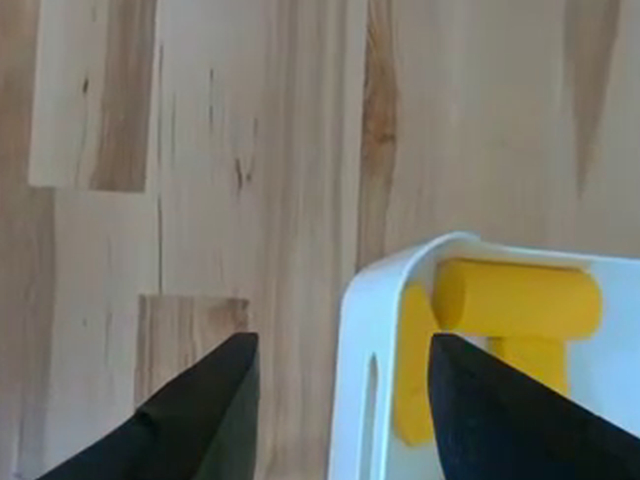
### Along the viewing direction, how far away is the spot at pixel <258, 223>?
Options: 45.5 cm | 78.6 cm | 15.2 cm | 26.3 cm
26.3 cm

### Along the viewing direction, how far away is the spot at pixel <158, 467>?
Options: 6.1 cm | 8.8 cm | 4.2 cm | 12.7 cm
6.1 cm

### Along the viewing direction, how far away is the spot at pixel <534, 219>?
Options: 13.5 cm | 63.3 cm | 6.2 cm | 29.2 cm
29.2 cm

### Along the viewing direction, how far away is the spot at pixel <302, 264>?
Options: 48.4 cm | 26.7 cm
26.7 cm

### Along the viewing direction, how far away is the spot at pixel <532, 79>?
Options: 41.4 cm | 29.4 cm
29.4 cm

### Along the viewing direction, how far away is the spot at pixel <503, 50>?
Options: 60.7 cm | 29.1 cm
29.1 cm

